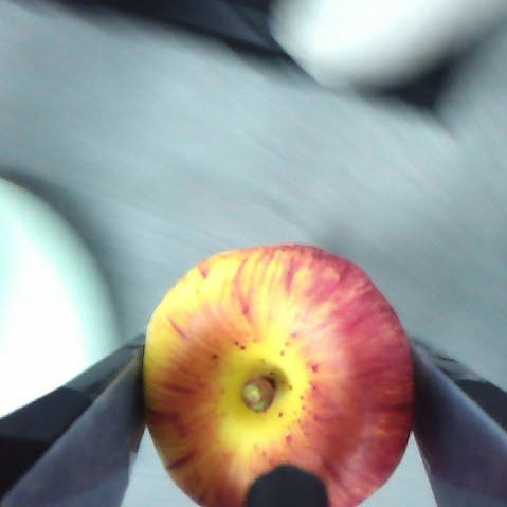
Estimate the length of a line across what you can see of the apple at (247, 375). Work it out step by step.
Real size ≈ 6.0 cm
Endpoints: (144, 375), (412, 375)
Apparent size = 412 - 144 = 268 px
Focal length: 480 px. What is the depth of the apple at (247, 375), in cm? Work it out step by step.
Depth = focal length * real size / apparent size = 480 * 6.0 / 268 = 10.7 cm
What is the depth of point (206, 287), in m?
0.109
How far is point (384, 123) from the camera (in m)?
0.235
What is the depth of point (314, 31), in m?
0.201
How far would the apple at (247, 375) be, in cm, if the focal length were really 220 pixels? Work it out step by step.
Depth = focal length * real size / apparent size = 220 * 6.0 / 268 = 4.9 cm
